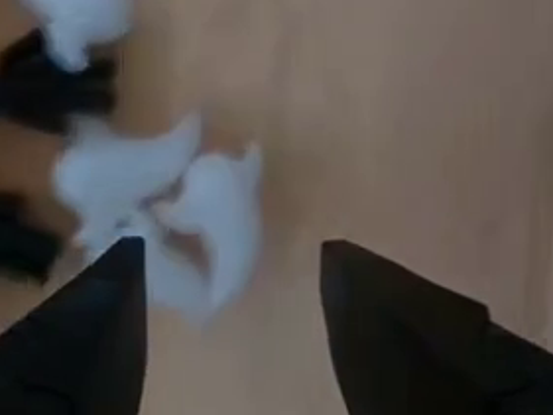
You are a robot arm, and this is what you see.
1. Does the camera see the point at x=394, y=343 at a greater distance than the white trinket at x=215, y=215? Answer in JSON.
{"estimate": false}
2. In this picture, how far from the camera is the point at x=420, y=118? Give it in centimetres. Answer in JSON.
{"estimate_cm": 14.8}
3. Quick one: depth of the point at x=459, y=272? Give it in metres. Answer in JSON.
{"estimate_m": 0.159}
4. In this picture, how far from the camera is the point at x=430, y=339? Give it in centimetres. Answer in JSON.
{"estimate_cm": 7.5}
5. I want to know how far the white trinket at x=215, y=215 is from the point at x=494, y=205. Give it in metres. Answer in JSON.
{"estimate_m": 0.068}
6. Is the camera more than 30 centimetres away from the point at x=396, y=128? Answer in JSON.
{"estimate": false}
